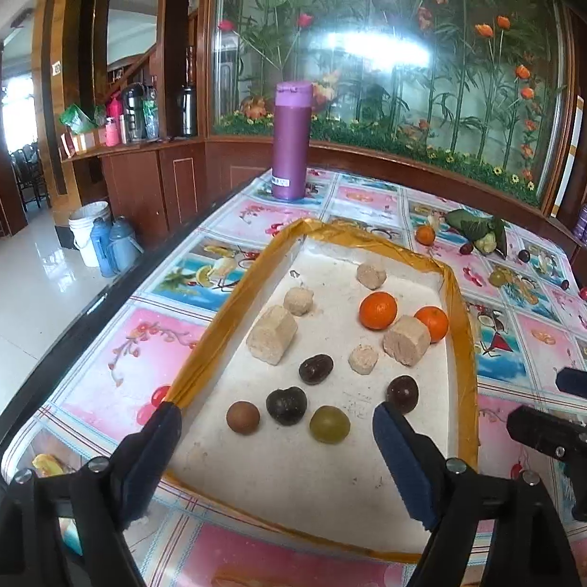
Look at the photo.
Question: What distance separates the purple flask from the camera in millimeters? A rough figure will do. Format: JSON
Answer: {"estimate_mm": 414}

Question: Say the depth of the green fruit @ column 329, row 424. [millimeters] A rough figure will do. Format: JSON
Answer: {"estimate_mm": 169}

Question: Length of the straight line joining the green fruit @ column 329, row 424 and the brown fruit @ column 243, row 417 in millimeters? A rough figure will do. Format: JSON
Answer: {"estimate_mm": 53}

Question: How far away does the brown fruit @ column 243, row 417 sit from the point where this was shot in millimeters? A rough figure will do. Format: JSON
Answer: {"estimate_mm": 172}

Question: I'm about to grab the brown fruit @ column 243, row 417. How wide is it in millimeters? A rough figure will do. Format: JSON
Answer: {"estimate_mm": 21}

